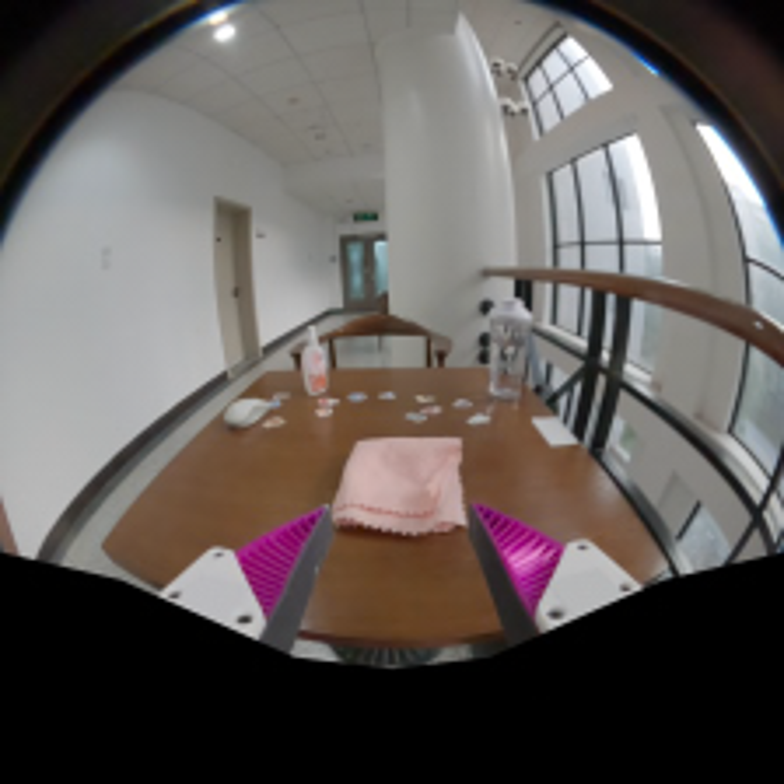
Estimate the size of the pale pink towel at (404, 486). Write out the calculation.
Actual size ≈ 14.4 cm
Opposite edges: (341, 486), (460, 486)
Apparent size = 460 − 341 = 119 px
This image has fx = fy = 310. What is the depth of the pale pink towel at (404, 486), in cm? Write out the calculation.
Distance = focal length × actual size / apparent size = 310 × 14.4 / 119 = 37.5 cm
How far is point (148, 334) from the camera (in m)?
1.765
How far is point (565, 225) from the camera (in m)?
4.745
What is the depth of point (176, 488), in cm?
35.0
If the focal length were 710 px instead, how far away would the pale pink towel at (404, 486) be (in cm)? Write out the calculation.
Distance = focal length × actual size / apparent size = 710 × 14.4 / 119 = 85.9 cm
